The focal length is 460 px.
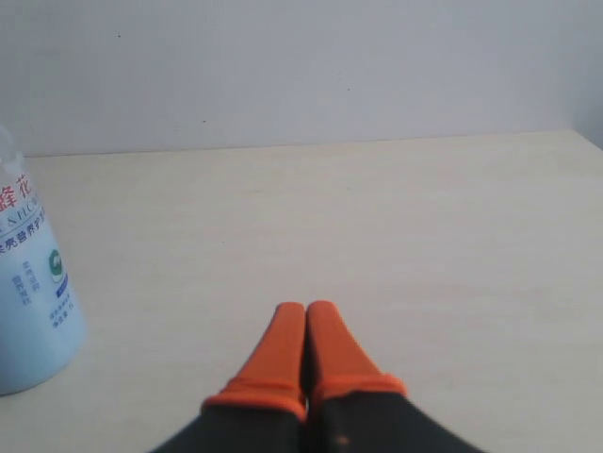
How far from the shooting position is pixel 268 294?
0.411 meters

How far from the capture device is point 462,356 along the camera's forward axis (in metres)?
0.344

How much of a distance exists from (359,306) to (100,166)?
44.5 cm

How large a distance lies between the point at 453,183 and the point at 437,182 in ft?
0.061

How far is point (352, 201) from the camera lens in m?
0.542

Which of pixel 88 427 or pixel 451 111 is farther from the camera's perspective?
pixel 451 111

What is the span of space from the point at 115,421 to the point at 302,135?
470mm

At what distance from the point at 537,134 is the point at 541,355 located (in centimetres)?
43.7

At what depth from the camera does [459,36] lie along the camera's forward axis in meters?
0.612

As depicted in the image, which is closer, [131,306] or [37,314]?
[37,314]

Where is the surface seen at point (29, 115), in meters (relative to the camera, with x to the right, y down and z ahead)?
(-0.383, -0.132, 0.665)

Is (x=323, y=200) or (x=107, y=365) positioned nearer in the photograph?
(x=107, y=365)

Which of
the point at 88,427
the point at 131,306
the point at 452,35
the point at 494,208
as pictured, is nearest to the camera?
the point at 88,427

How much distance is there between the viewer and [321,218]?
514 millimetres

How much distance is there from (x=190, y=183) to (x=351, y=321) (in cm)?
31.2

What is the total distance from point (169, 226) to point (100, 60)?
276 millimetres

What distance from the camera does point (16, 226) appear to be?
0.943ft

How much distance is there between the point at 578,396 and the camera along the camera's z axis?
0.312 meters

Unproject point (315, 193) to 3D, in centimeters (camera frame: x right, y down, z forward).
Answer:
(1.9, -1.8, 56.2)

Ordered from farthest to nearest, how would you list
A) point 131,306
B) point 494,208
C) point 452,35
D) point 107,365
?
point 452,35 > point 494,208 > point 131,306 > point 107,365

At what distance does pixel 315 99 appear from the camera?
65.7cm

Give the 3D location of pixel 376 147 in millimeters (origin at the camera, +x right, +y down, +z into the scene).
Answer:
(110, -87, 667)

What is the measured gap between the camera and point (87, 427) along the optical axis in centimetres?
30.7
